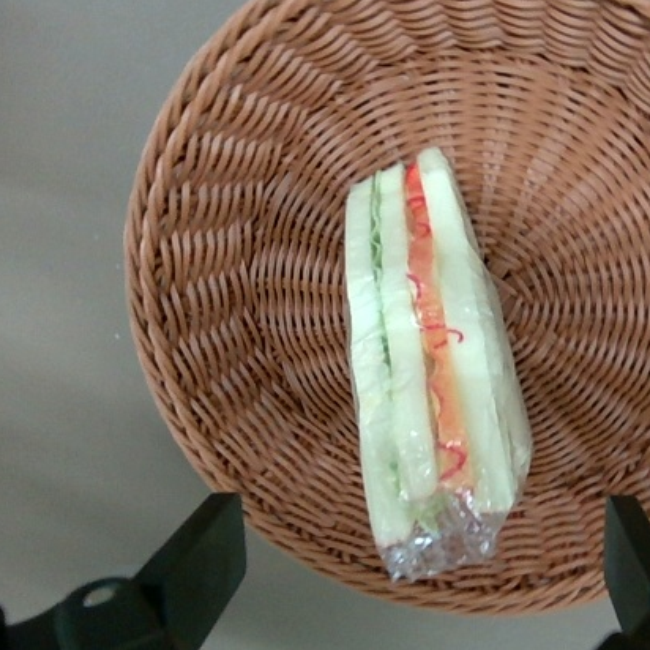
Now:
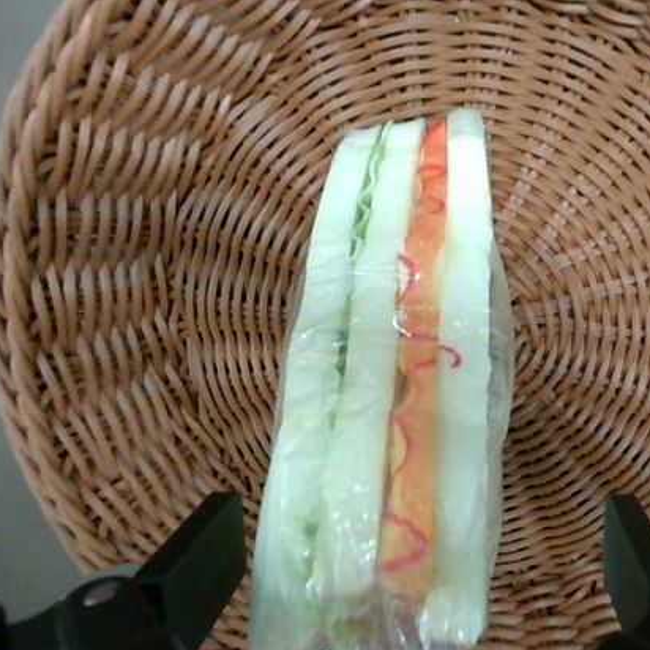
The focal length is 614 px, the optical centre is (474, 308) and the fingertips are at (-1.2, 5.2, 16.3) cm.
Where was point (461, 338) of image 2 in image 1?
[460, 321]
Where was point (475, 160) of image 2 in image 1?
[444, 188]
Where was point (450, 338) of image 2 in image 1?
[453, 323]
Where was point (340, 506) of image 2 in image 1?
[405, 446]
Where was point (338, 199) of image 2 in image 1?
[357, 242]
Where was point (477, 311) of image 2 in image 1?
[467, 300]
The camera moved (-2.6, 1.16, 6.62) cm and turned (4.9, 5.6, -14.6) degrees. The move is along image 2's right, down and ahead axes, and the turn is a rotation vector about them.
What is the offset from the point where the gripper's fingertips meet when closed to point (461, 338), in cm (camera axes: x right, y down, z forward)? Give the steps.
Match in image 1: (460, 321)
Lens distortion: small
With the camera's turn undone = (460, 321) rotated by (-4.9, -5.6, 14.6) degrees = (390, 362)
Parallax in x = 390 − 461 = -71 px
Pixels from centre = 390 − 474 = -84 px
Depth = (focal length × move right − pixels from centre × move ahead) ÷ parallax = (614 × (-2.6) − (-84) × 6.62) ÷ (-71) = (-1596.4 − (-556.08)) ÷ (-71) = -1040.32 ÷ (-71) = 14.7 cm
Right of the camera = (x − centre x) × depth ÷ focal length = (461 − 474) × 14.7 ÷ 614 = -0.3 cm
Down from the camera = (y − centre y) × depth ÷ focal length = (338 − 308) × 14.7 ÷ 614 = 0.7 cm
Offset = (right, down, depth) − fingertips = (-0.3, 0.7, 14.7) − (-1.2, 5.2, 16.3) = (0.9, -4.5, -1.6) cm
Is that point where the fingertips would close? no
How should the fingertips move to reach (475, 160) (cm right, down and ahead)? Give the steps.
Match in image 1: (444, 188)
Lens distortion: small
With the camera's turn undone = (444, 188) rotated by (-4.9, -5.6, 14.6) degrees = (409, 229)
Parallax in y = 229 − 160 = 69 px
Pixels from centre = 229 − 308 = -79 px
Depth = (focal length × move down − pixels from centre × move ahead) ÷ parallax = (614 × 1.16 − (-79) × 6.62) ÷ 69 = (712.24 − (-522.98)) ÷ 69 = 1235.22 ÷ 69 = 17.9 cm
Right of the camera = (x − centre x) × depth ÷ focal length = (475 − 474) × 17.9 ÷ 614 = 0.0 cm
Down from the camera = (y − centre y) × depth ÷ focal length = (160 − 308) × 17.9 ÷ 614 = -4.3 cm
Offset = (right, down, depth) − fingertips = (0.0, -4.3, 17.9) − (-1.2, 5.2, 16.3) = (1.2, -9.5, 1.6) cm
Is that point where the fingertips would close? no
